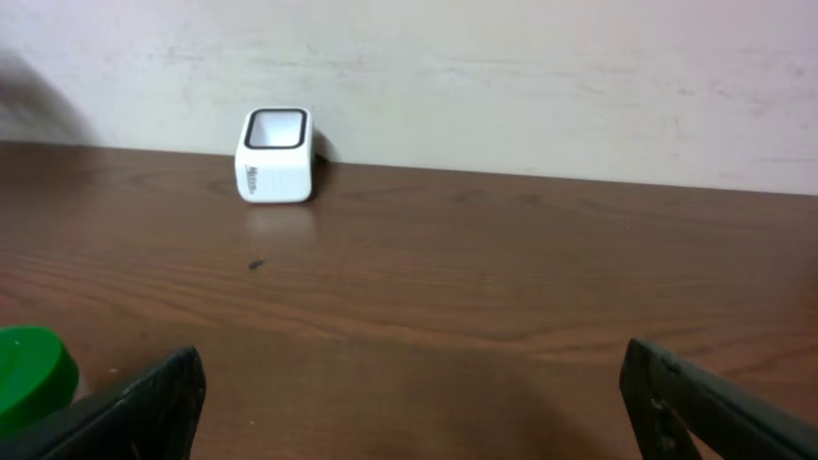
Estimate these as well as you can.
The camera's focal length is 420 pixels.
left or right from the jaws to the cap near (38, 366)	left
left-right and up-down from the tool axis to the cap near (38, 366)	left by 173 mm; down by 68 mm
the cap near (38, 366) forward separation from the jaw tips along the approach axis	76 mm
